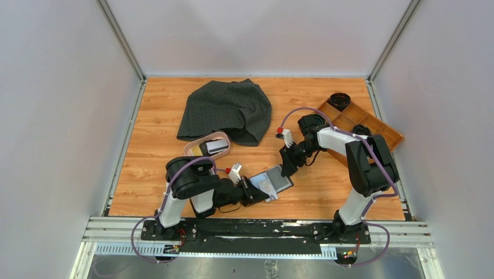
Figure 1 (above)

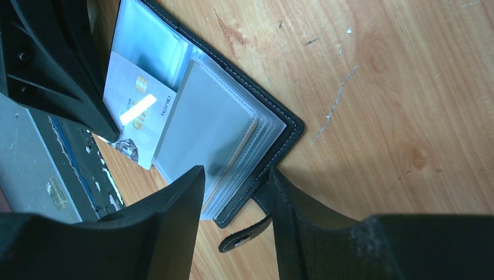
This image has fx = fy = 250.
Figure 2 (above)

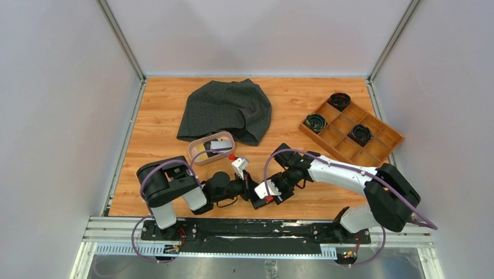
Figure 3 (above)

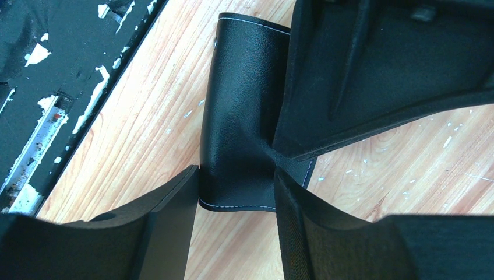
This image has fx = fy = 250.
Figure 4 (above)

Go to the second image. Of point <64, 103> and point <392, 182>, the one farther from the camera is point <64, 103>.
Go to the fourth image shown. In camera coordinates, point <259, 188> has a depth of 14.5 cm.
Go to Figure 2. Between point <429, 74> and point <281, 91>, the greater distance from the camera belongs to point <281, 91>.
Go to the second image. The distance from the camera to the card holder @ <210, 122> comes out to 14.6 cm.
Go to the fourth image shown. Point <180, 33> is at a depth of 14.5 cm.
